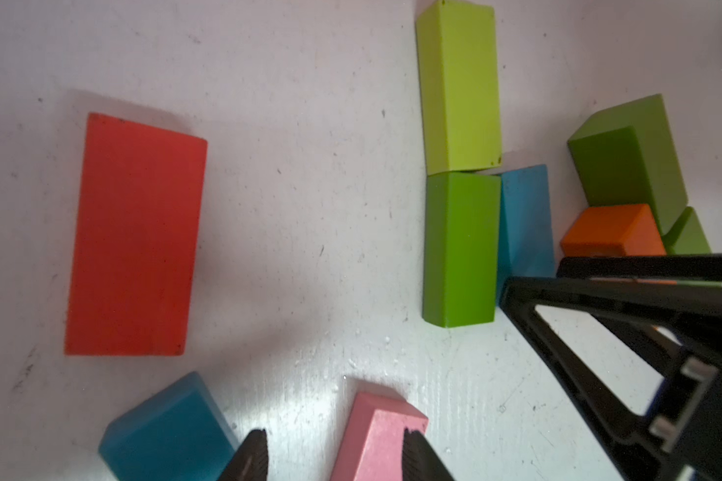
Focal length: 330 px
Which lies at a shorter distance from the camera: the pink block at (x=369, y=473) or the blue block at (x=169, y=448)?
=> the blue block
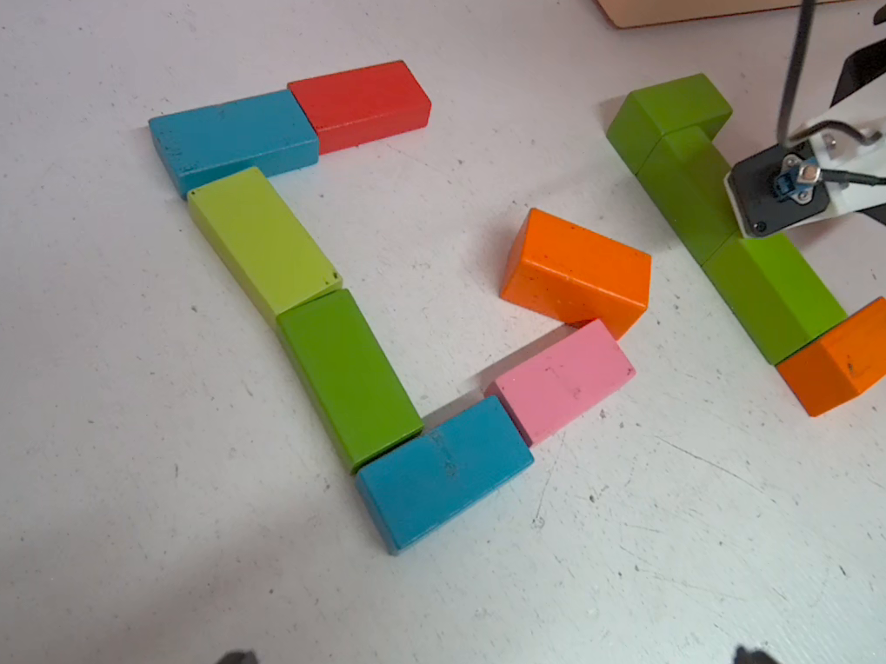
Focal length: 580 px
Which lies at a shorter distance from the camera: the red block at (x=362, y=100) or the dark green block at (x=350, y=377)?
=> the dark green block
